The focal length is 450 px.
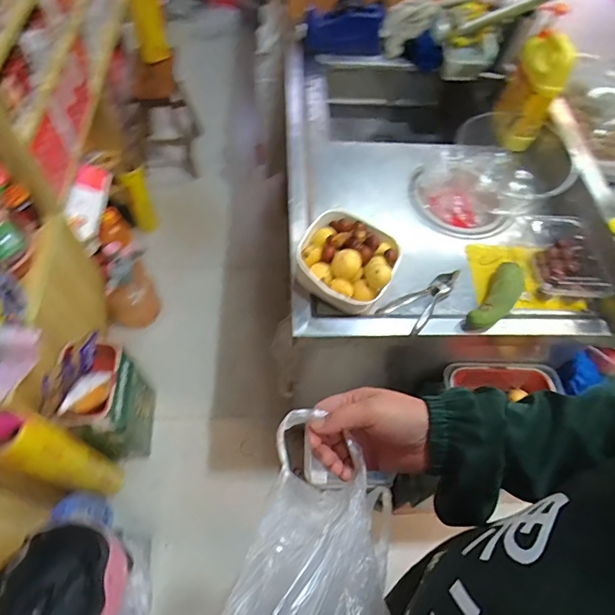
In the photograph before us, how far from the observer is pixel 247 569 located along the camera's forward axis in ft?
1.207

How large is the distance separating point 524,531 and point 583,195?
2.599ft

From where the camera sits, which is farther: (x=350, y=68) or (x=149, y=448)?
(x=149, y=448)

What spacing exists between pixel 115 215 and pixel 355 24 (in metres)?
0.891

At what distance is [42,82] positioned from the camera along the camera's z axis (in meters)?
1.112

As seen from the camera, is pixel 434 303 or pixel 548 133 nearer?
pixel 434 303

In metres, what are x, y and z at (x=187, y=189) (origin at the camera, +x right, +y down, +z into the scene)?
(-0.500, -0.492, 1.865)

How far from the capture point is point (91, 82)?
1.403 m

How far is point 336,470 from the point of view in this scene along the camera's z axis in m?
0.412

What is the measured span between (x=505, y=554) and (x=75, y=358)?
1.033 metres

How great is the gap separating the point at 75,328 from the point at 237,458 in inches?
22.91

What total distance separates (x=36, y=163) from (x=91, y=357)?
0.494 m

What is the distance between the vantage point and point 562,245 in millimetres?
803

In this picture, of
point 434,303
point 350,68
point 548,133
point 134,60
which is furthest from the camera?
point 134,60

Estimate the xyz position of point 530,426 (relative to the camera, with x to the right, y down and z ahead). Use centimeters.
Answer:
(19.0, 10.1, 37.9)

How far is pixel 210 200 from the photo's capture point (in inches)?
75.48

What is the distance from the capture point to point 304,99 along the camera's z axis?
3.305 feet

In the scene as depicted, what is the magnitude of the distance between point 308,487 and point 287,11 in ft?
3.741

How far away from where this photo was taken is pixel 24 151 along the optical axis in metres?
1.044

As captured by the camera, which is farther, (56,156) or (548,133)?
(56,156)

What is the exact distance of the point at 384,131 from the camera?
1.316 metres

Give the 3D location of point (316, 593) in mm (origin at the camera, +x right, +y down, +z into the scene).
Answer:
(7, 225, 350)

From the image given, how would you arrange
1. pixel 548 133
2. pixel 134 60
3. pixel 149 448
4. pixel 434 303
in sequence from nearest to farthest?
1. pixel 434 303
2. pixel 548 133
3. pixel 149 448
4. pixel 134 60
